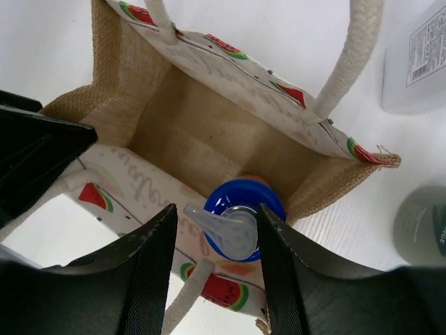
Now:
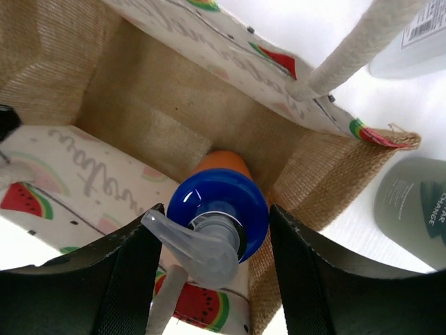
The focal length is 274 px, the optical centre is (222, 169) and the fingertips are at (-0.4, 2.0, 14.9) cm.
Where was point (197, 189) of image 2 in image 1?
[226, 194]
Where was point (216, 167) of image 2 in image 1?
[243, 178]
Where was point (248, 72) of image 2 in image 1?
[271, 106]
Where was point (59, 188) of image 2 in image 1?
[117, 191]
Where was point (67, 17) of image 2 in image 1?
[136, 65]
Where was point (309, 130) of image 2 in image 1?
[324, 157]
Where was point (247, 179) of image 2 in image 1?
[268, 188]
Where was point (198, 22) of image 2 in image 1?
[233, 67]
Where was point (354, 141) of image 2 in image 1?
[355, 161]
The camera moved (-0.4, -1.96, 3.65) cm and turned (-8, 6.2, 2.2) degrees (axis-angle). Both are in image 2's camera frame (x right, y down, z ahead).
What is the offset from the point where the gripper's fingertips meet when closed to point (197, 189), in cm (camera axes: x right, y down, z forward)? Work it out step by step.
Match in image 1: (226, 194)
Lens distortion: small
Without the rotation = (226, 194) rotated by (8, -6.2, -2.2) degrees = (196, 156)
Shift in y = 156 - 189 = -33 px
Pixels from centre = 156 - 169 = -13 px
Depth = (focal length * move down - pixels from centre * move ahead) / shift = (274 * (-1.96) - (-13) * 3.65) / (-33) = (-537.04 - (-47.45)) / (-33) = -489.59 / (-33) = 14.8 cm
Right of the camera = (x - centre x) * depth / focal length = (197 - 222) * 14.8 / 274 = -1.4 cm
Down from the camera = (y - centre y) * depth / focal length = (189 - 169) * 14.8 / 274 = 1.1 cm
Offset = (right, down, depth) - fingertips = (-1.4, 1.1, 14.8) - (-0.4, 2.0, 14.9) = (-1.0, -0.9, -0.1) cm
Between the fingers? maybe
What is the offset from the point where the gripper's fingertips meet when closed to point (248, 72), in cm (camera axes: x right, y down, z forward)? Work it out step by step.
Match in image 1: (271, 106)
Lens distortion: small
Without the rotation = (271, 106) rotated by (8, -6.2, -2.2) degrees = (239, 64)
Shift in x = 239 - 248 = -9 px, too small to triangulate
Estimated depth: about 17.3 cm
Right of the camera = (x - centre x) * depth / focal length = (248 - 222) * 17.3 / 274 = 1.6 cm
Down from the camera = (y - centre y) * depth / focal length = (72 - 169) * 17.3 / 274 = -6.1 cm
Offset = (right, down, depth) - fingertips = (1.6, -6.1, 17.3) - (-0.4, 2.0, 14.9) = (2.0, -8.1, 2.4) cm
Between the fingers? no
